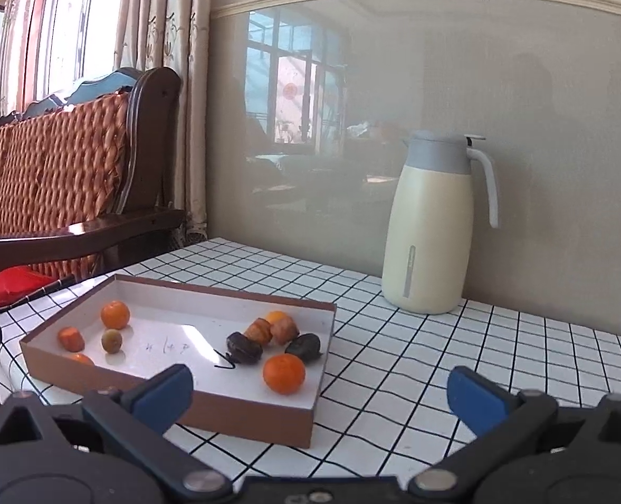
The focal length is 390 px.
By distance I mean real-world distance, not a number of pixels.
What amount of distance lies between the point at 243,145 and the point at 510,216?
57.7 centimetres

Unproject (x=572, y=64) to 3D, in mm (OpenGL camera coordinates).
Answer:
(422, 317, -486)

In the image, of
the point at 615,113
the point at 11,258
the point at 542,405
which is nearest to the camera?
the point at 542,405

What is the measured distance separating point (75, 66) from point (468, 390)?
6.088 feet

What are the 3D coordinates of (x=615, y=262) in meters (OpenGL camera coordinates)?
(0.507, -0.008, -0.513)

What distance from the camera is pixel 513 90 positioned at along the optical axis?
552 millimetres

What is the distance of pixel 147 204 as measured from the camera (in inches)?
33.46

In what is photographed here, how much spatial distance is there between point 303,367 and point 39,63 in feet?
7.38

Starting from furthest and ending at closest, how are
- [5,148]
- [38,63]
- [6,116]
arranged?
[38,63] → [6,116] → [5,148]

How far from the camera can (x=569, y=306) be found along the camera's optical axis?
56.9cm

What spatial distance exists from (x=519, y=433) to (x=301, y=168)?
29.90 inches

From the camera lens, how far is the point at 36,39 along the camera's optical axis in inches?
60.60

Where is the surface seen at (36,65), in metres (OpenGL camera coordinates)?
(-1.508, 1.054, -1.599)

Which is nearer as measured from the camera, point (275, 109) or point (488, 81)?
point (488, 81)

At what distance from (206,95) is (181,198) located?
0.851ft

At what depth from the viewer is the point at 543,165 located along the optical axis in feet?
1.82

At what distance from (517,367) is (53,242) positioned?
765mm

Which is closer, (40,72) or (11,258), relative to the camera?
(11,258)

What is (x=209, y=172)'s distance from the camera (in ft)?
3.03

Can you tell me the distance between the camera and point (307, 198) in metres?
0.80

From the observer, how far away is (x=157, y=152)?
0.84m

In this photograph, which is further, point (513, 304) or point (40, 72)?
point (40, 72)

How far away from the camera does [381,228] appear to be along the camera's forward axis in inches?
28.76
